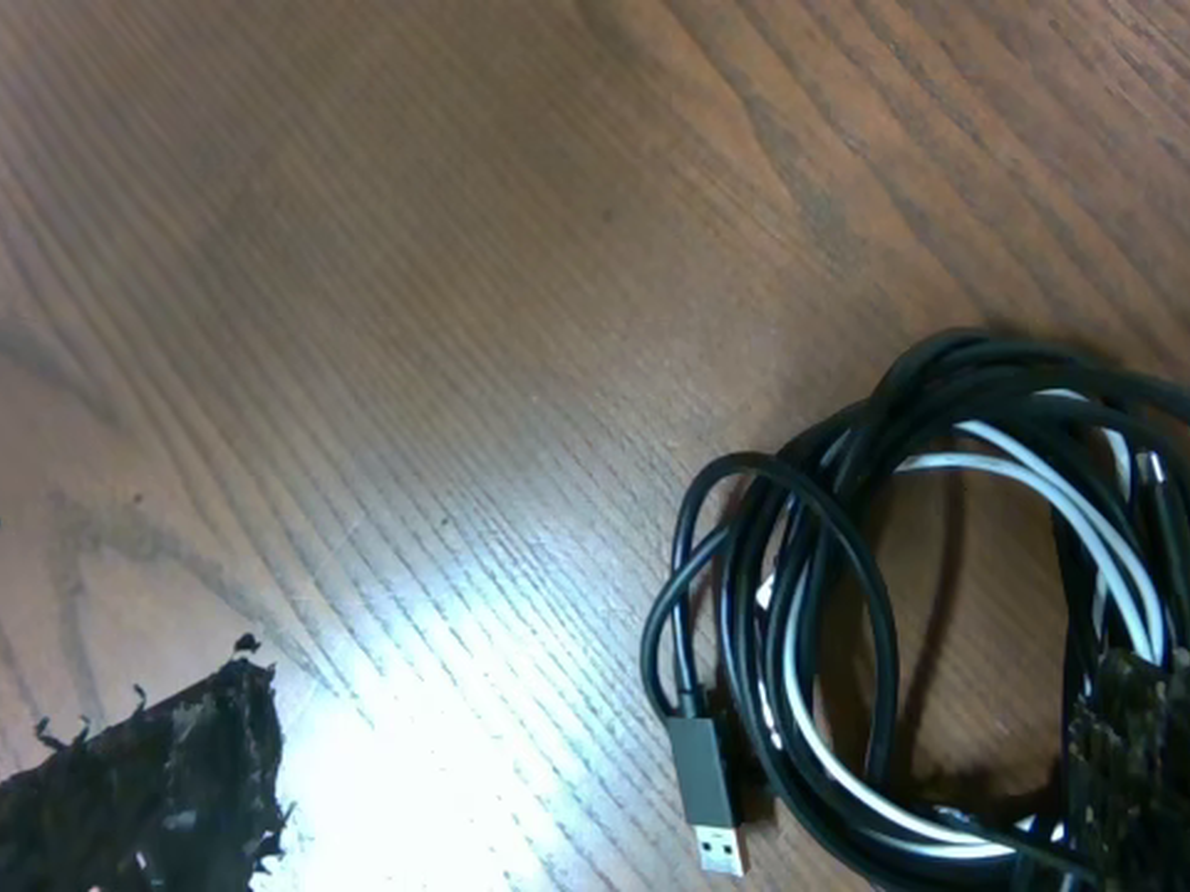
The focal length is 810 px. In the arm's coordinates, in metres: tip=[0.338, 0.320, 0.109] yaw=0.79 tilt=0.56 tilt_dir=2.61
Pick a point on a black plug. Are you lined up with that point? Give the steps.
Black plug: at (717, 806)
Going straight down, the gripper lands at: (726, 638)
Error right in the image ≈ -0.003 m
Error up in the image ≈ -0.042 m
Image right, in the arm's axes = (cos(yaw), sin(yaw)) = (cos(0.79), sin(0.79)) = (0.704, 0.710)
Image up, in the arm's axes = (-sin(yaw), cos(yaw)) = (-0.710, 0.704)
Move = error right * image right + error up * image up = -0.003 * (0.704, 0.710) + (-0.042) * (-0.710, 0.704) = (0.028, -0.032) m
New position = tip + move = (0.338, 0.320) + (0.028, -0.032) = (0.366, 0.288) m
Length of the move = sqrt(0.028^2 + (-0.032)^2) = 0.043 m
Lined up (within 0.02 m)? 0.043 >= 0.02, so no
